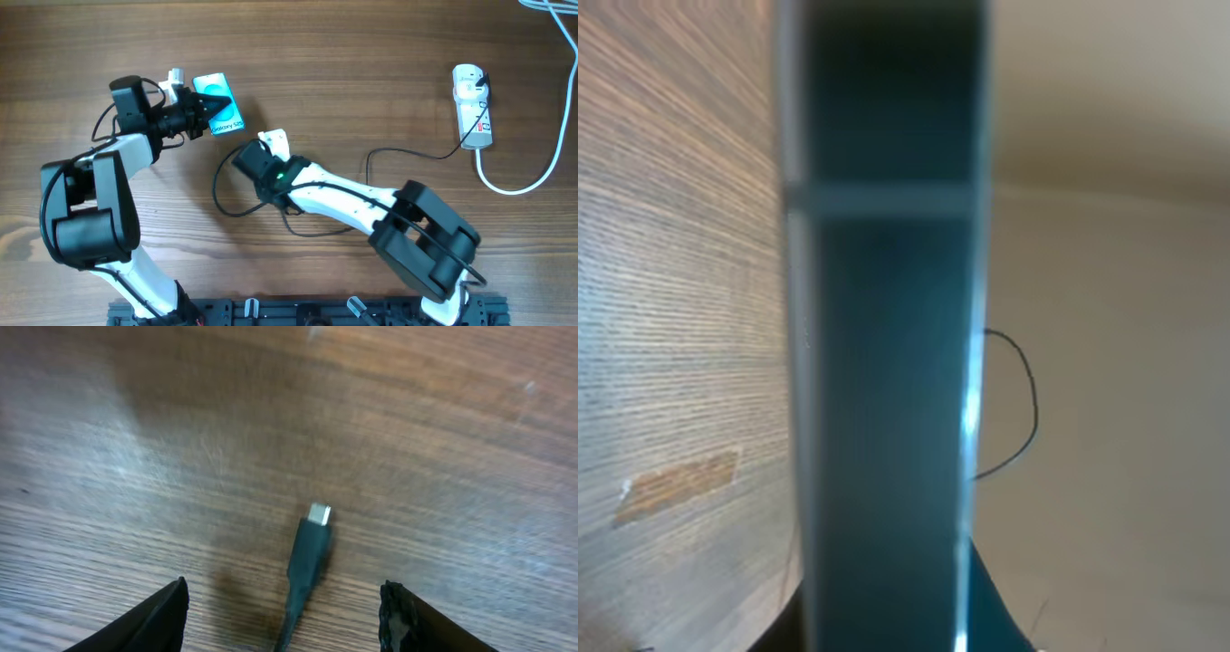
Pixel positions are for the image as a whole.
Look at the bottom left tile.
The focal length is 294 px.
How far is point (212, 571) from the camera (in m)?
0.111
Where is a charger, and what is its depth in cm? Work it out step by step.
Position in the image: (307, 563)
Opposite edges: (287, 575), (317, 582)
Apparent size = √((317 − 287)² + (582 − 575)²) = 31 px
Actual size ≈ 1.1 cm
Distance from the camera = focal length × actual size / apparent size = 294 × 1.1 / 31 = 10.4 cm
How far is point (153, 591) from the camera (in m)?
0.110
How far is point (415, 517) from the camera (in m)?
0.114
